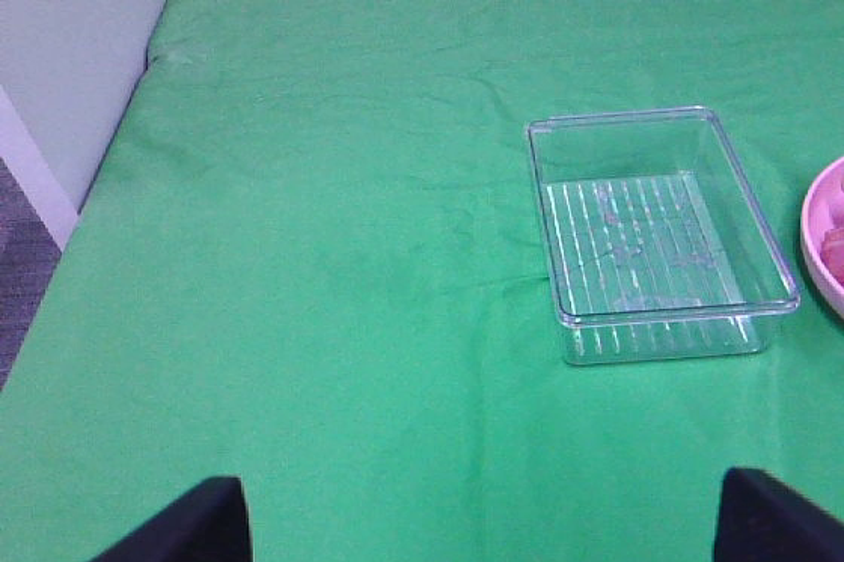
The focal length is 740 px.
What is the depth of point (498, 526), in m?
0.379
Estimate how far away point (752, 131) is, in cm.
58.9
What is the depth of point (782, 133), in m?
0.587
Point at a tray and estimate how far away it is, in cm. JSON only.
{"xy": [657, 229], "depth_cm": 52.0}
